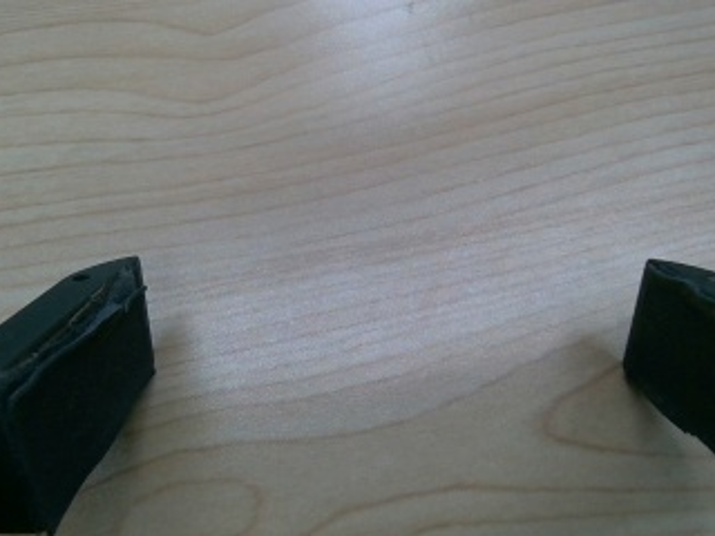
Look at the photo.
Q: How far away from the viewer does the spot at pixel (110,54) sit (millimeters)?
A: around 130 mm
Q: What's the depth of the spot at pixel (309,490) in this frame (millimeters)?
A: around 88 mm
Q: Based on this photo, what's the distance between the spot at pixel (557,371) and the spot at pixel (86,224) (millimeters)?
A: around 107 mm
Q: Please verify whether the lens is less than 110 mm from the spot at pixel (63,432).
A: yes
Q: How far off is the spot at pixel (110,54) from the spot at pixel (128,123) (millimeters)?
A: around 26 mm
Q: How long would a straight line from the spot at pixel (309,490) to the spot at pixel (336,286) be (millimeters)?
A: around 40 mm
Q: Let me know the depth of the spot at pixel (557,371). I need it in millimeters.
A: around 98 mm
